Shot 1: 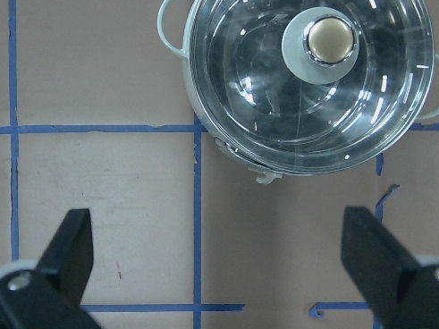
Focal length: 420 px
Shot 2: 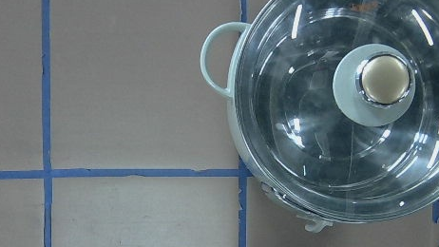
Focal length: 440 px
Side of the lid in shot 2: right.
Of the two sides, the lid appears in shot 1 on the right.
